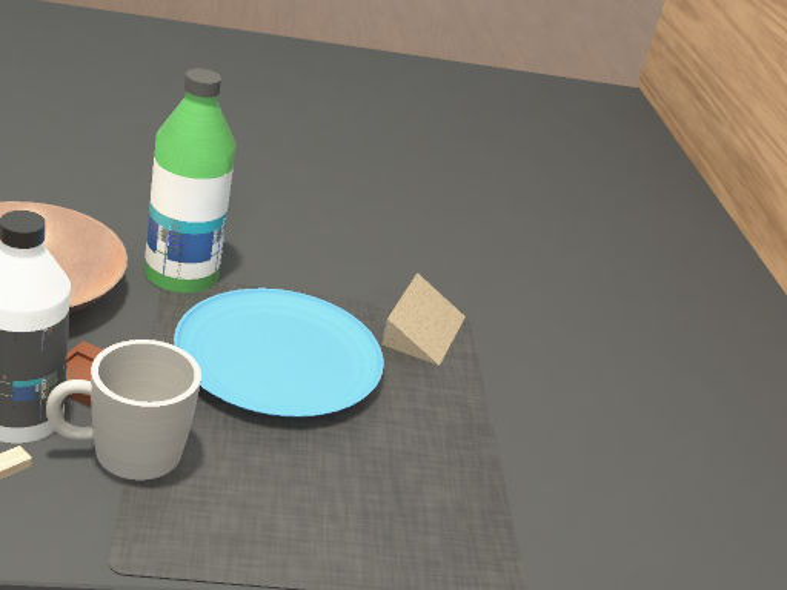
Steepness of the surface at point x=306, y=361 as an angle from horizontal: 0 deg
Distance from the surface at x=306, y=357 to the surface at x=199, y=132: 21.5 centimetres
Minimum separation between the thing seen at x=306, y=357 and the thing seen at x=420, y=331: 1.3 centimetres
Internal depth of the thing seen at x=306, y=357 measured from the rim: 1.1 centimetres
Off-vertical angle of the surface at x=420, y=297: 63 deg
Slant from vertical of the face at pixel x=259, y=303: 68 deg
